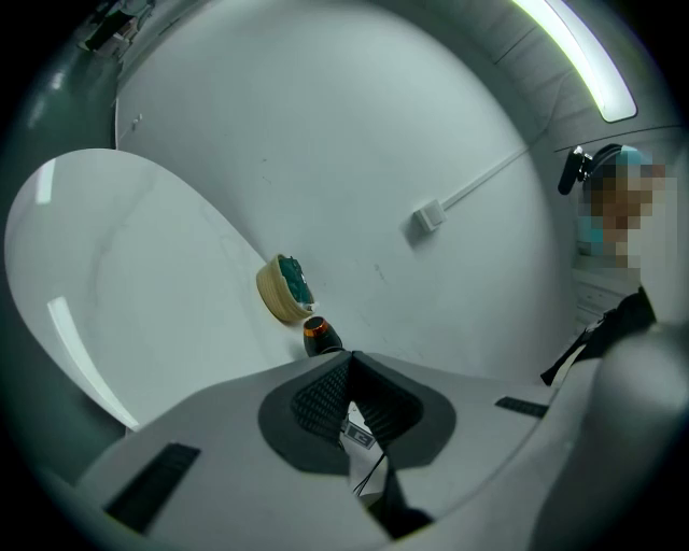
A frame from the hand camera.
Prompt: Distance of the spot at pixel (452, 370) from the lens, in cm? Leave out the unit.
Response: 71

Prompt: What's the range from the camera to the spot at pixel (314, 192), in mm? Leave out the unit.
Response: 528

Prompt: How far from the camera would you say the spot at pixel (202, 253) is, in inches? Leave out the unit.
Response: 12

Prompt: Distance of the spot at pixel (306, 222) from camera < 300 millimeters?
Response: No.

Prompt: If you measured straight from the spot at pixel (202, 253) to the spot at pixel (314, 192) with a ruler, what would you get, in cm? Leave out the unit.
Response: 40

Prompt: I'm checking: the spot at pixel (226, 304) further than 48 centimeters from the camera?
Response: No.

